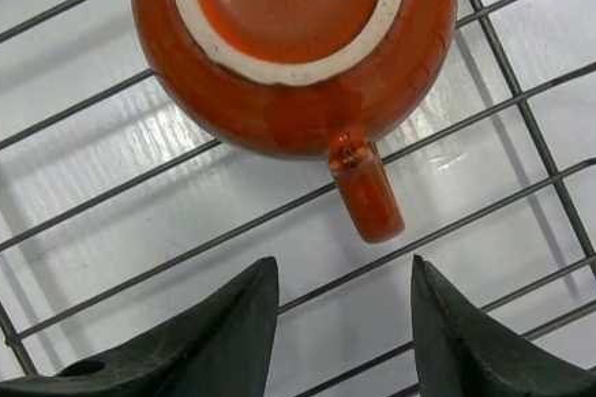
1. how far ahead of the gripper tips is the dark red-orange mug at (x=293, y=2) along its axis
Something like 2.7 centimeters.
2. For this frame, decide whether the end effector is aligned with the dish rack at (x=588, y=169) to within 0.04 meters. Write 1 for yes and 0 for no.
0
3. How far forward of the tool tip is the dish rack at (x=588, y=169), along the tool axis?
Looks like 6.1 centimeters.
